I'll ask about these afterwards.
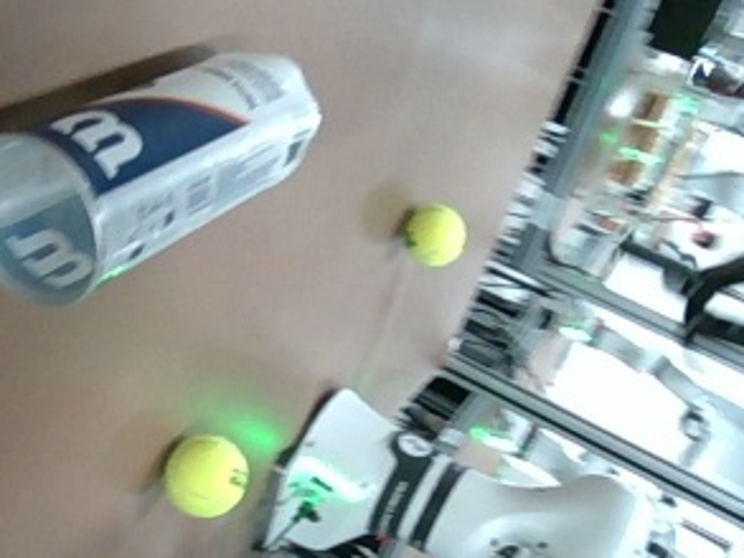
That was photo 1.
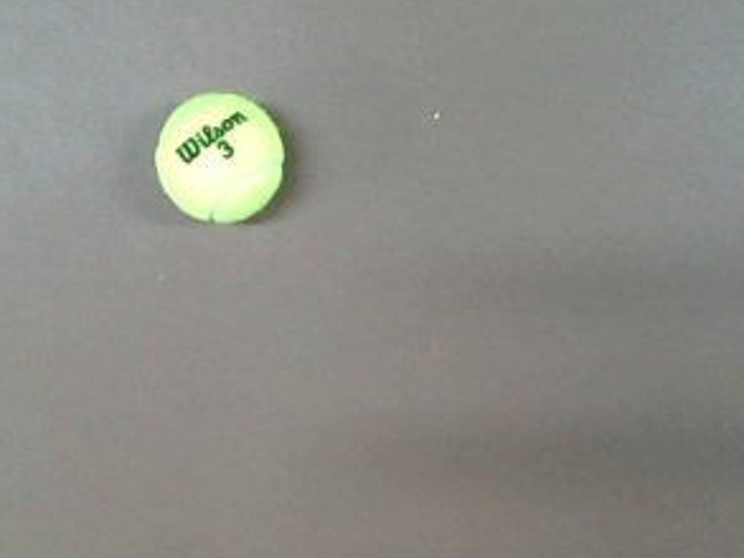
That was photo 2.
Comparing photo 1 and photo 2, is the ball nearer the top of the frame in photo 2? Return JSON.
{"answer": "yes"}

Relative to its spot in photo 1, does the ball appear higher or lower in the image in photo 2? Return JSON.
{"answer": "higher"}

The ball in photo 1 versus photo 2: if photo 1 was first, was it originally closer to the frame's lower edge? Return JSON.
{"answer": "yes"}

